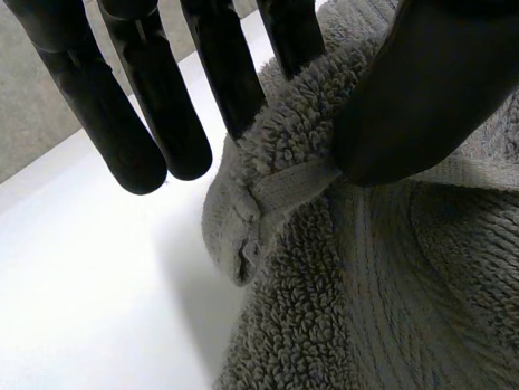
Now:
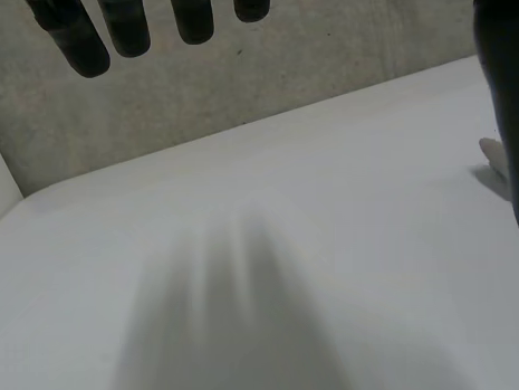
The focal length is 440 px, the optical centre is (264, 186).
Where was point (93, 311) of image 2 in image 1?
out of view
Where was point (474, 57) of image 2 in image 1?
hidden
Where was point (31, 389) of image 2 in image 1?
out of view
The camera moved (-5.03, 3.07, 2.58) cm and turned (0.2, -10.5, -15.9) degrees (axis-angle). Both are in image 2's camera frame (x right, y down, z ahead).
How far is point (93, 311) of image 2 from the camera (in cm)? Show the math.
Same point in image 1: out of view, so can't triangulate
Depth: about 27.9 cm
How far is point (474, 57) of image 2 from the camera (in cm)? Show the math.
Same point in image 1: hidden, so can't triangulate
Depth: about 63.0 cm
